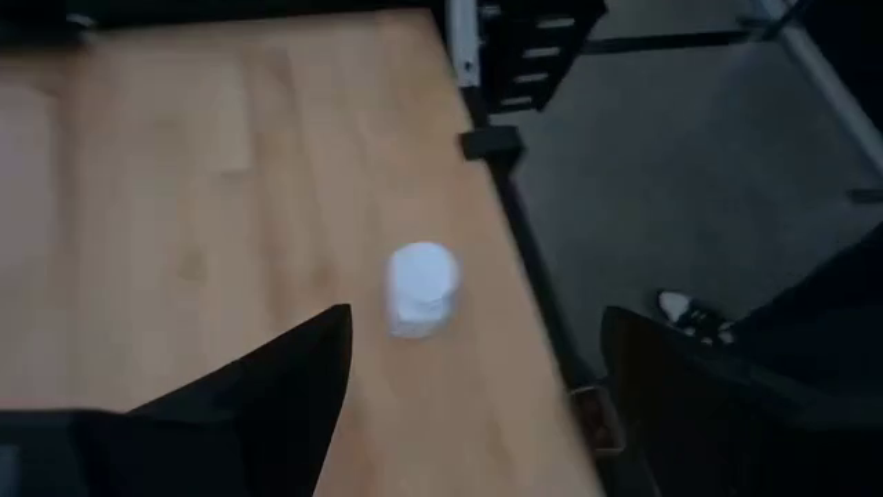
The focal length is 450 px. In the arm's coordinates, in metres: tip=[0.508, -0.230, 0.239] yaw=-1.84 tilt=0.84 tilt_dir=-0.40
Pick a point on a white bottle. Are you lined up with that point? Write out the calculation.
White bottle: at (421, 271)
Going straight down, the gripper lands at: (412, 431)
Error right in the picture ~ -0.005 m (as if seen from straight overhead; perspective puts the point's pixel right of the landing spot)
Error up in the picture ~ 0.081 m
Picture right, in the arm's axes = (cos(yaw), sin(yaw)) = (cos(-1.84), sin(-1.84)) = (-0.266, -0.964)
Picture up, in the arm's axes = (-sin(yaw), cos(yaw)) = (0.964, -0.266)
Move = error right * picture right + error up * picture up = -0.005 * (-0.266, -0.964) + 0.081 * (0.964, -0.266) = (0.079, -0.017) m
Goal = tip + move = (0.508, -0.230) + (0.079, -0.017) = (0.587, -0.247) m
Length of the move = sqrt(0.079**2 + (-0.017)**2) = 0.081 m
Lined up (within 0.02 m)? 0.081 >= 0.02, so no
